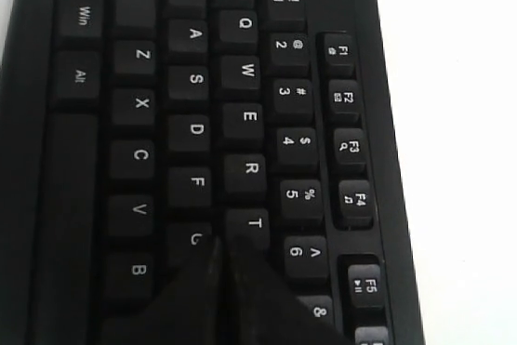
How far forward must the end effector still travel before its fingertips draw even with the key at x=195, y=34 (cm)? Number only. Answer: 7.3
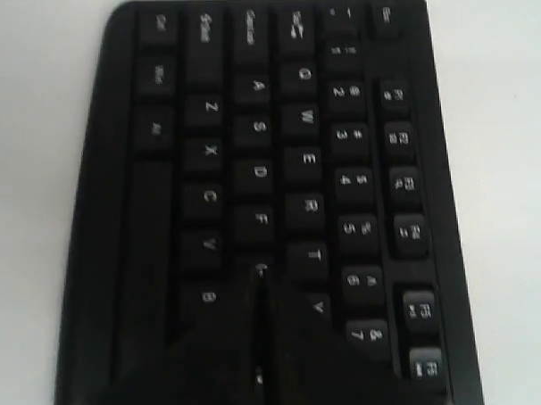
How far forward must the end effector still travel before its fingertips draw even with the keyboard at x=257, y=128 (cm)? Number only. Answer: 6.8
